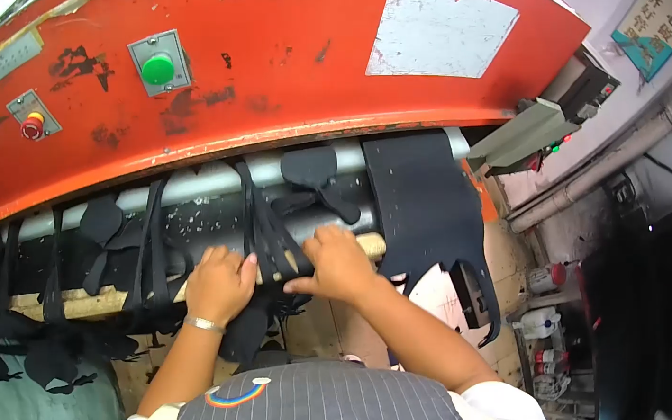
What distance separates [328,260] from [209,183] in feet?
0.866

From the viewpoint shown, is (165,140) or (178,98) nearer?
(178,98)

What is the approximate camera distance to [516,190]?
166.1 centimetres

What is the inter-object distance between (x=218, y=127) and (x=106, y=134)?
18.1 cm

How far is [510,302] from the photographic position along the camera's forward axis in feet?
5.260

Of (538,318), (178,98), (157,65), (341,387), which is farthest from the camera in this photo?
(538,318)

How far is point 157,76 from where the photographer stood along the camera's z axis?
0.261m

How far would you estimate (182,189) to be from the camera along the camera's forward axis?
18.65 inches

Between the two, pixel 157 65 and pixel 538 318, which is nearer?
pixel 157 65

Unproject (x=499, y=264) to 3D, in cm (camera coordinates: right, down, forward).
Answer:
(111.6, 35.7, 173.0)

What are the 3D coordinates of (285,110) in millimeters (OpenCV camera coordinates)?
(-76, -153, 425)

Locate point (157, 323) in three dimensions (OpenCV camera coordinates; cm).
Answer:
(-30.7, 19.6, 40.7)

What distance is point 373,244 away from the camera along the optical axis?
0.473 metres

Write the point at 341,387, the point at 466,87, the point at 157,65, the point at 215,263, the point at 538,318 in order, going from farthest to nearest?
the point at 538,318 > the point at 466,87 > the point at 215,263 > the point at 157,65 > the point at 341,387

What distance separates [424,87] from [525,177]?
1504 mm

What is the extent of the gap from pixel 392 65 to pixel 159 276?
47.7cm

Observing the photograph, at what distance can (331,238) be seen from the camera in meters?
0.425

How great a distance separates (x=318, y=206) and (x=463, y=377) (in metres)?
0.369

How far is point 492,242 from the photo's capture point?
5.956ft

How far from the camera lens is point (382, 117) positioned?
1.617 feet

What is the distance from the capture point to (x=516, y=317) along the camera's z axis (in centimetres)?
155.5

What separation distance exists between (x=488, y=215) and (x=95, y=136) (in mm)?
2058
